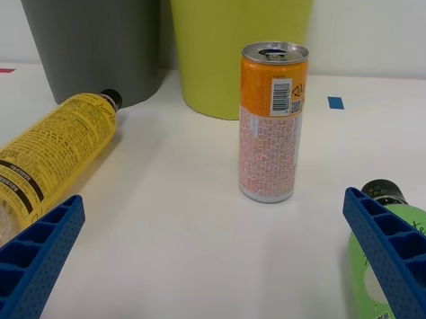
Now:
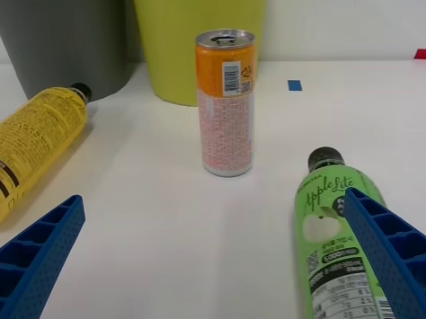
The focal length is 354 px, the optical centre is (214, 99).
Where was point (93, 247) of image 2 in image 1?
[118, 276]
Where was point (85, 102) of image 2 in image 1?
[115, 110]
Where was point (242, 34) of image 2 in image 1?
[293, 48]
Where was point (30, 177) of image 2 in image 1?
[55, 191]
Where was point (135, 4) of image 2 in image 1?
[172, 10]
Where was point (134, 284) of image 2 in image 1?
out of view
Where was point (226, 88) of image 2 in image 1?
[275, 107]
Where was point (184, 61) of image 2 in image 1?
[221, 72]
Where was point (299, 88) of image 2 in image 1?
[341, 106]
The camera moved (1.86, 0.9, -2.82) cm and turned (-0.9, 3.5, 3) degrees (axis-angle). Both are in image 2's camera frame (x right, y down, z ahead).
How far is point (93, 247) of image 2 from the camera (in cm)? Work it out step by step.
In image 1: (118, 276)
Lens distortion: small
Corrected for the turn = (118, 276) rotated by (0.9, -3.5, -3) degrees = (105, 278)
Disparity in y = 278 − 247 = 31 px
Pixels from centre = 278 − 99 = 179 px
Depth = (focal length × move down − pixels from centre × move ahead) / disparity = (354 × 0.9 − 179 × (-2.82)) / 31 = (318.6 − (-504.78)) / 31 = 823.38 / 31 = 26.6 cm
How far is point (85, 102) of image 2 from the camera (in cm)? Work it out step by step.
In image 1: (115, 110)
Lens distortion: small
Corrected for the turn = (115, 110) rotated by (0.9, -3.5, -3) degrees = (92, 110)
Disparity in y = 110 − 102 = 8 px, too small to triangulate
Depth ≈ 42.8 cm
